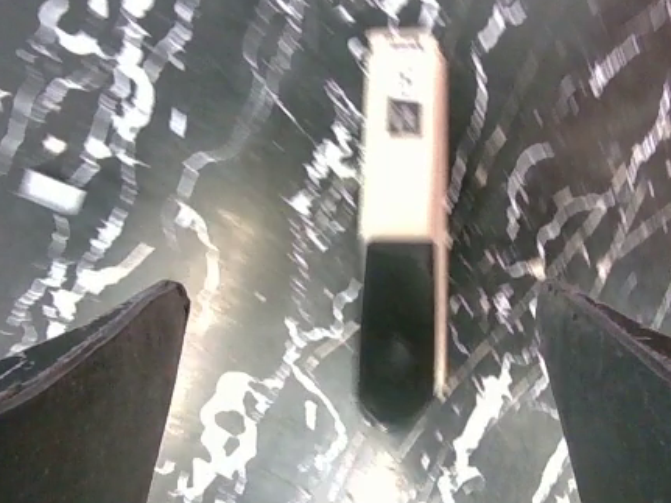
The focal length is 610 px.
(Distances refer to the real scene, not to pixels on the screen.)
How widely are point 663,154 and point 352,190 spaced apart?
0.13 meters

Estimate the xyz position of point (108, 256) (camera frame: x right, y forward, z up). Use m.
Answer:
(-0.102, 0.280, -0.002)

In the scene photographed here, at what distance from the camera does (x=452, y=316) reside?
257 mm

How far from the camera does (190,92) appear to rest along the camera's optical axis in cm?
27.5

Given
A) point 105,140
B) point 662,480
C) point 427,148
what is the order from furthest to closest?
point 105,140
point 427,148
point 662,480

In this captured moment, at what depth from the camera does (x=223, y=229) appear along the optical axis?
27.2 cm

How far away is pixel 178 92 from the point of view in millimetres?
276

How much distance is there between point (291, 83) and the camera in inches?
10.54

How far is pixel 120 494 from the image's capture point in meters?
0.11

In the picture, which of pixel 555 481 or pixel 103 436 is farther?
pixel 555 481

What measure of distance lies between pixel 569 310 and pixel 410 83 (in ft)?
0.41

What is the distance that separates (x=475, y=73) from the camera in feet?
0.84

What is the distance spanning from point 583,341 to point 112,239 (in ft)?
0.72

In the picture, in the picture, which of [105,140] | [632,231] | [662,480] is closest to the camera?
[662,480]

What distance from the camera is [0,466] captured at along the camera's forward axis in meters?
0.07

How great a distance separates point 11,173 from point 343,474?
0.20 metres

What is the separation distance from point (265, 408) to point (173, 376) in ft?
0.43

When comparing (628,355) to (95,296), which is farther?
(95,296)

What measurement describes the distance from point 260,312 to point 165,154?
8.3 centimetres

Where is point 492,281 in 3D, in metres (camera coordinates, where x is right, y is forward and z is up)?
(0.066, 0.255, -0.012)

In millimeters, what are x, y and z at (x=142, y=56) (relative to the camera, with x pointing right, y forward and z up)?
(-88, 278, 89)

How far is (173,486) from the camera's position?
27.5 centimetres
